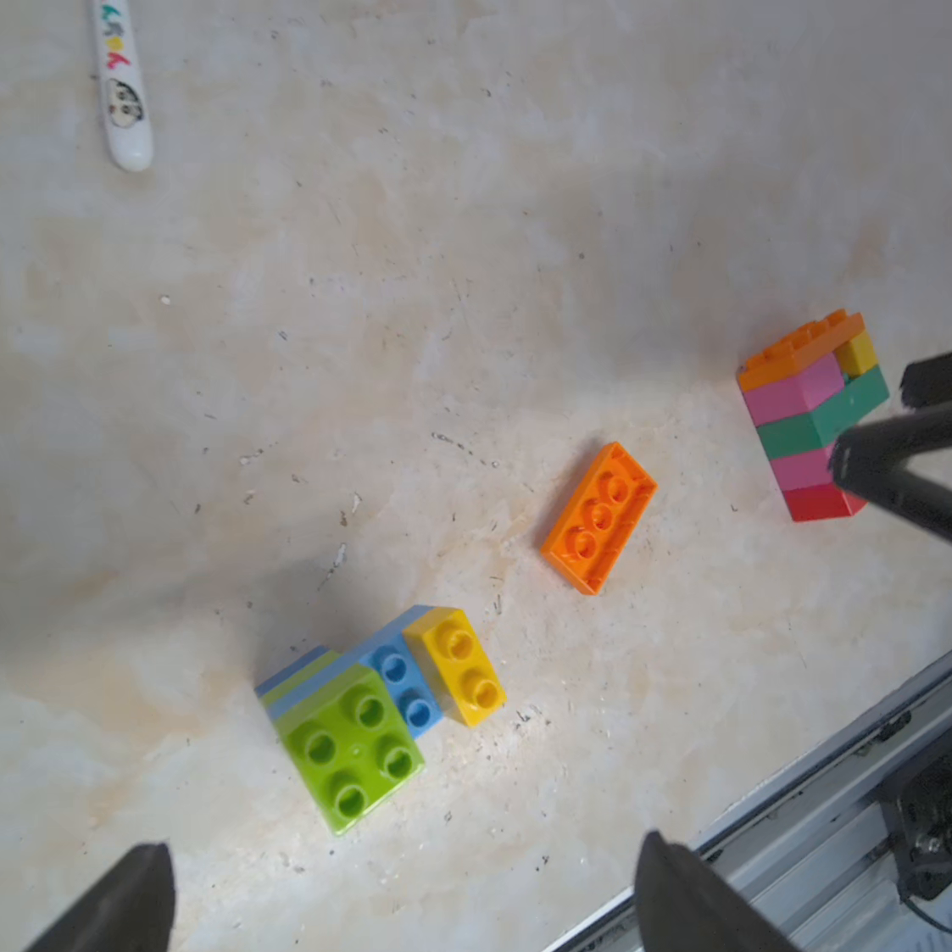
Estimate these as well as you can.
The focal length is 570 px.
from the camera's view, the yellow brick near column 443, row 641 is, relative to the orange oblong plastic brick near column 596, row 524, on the left.
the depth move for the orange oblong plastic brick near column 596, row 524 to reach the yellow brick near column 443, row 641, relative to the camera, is closer
